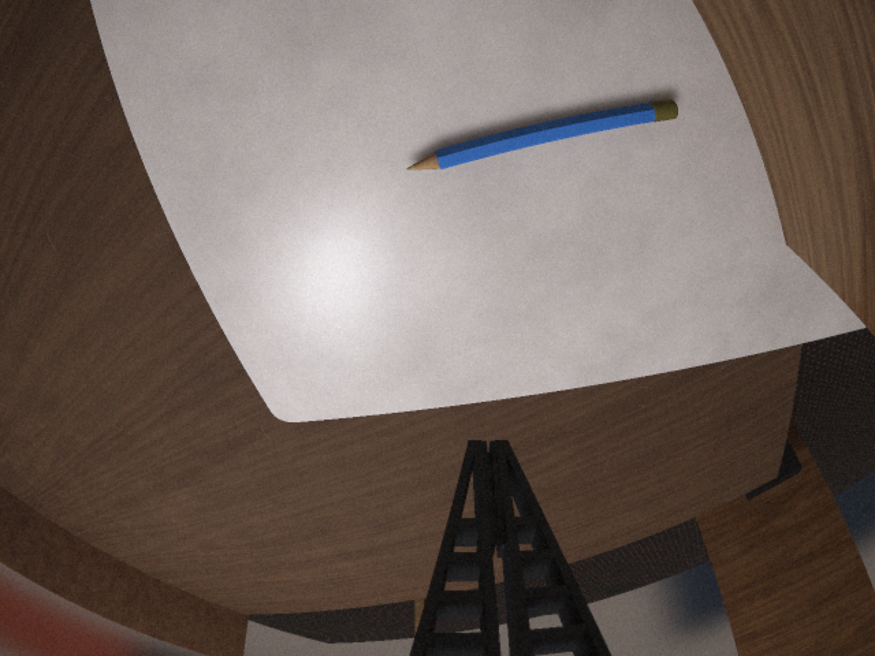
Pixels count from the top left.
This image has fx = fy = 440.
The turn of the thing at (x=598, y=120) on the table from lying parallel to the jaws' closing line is 17 deg.
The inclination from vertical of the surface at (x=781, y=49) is 0 deg.
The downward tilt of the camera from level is 50 deg.
